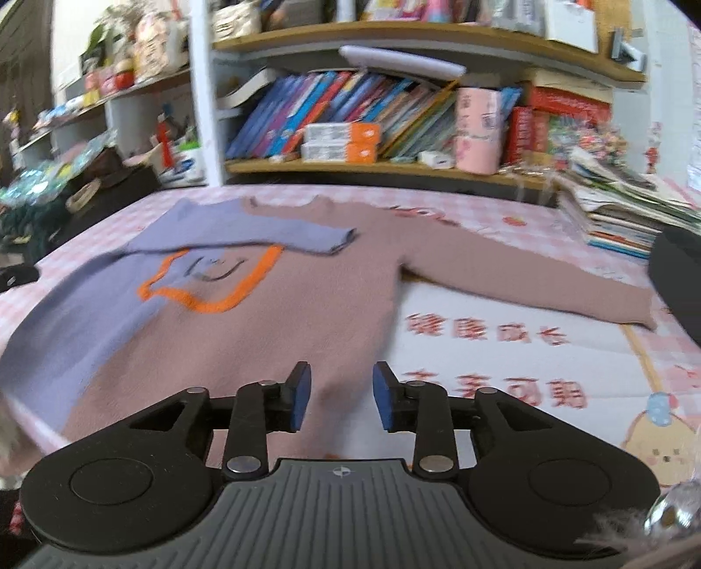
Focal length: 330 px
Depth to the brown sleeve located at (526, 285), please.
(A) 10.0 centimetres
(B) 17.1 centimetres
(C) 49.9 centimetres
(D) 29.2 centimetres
D
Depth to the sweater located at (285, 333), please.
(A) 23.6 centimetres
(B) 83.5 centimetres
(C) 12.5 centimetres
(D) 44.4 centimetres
A
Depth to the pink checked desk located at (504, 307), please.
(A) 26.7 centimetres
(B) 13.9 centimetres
A
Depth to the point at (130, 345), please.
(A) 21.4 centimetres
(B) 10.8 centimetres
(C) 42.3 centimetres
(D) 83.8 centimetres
A
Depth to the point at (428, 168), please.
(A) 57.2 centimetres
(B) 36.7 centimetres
A
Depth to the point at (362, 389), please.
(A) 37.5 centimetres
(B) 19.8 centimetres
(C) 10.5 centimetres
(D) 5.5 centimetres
B
